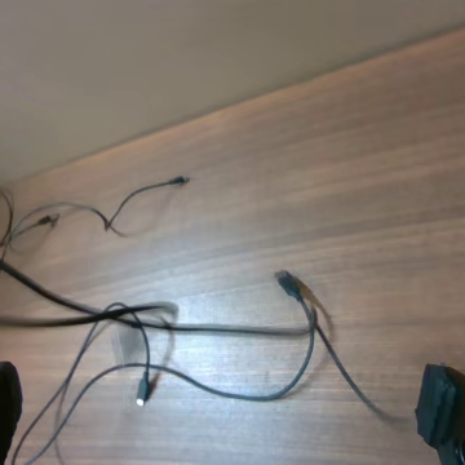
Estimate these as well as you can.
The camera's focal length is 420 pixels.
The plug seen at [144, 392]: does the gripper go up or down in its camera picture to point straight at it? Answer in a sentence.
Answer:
Move down in the image.
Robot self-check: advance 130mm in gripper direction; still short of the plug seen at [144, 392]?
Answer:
Yes
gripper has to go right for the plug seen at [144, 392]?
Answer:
No
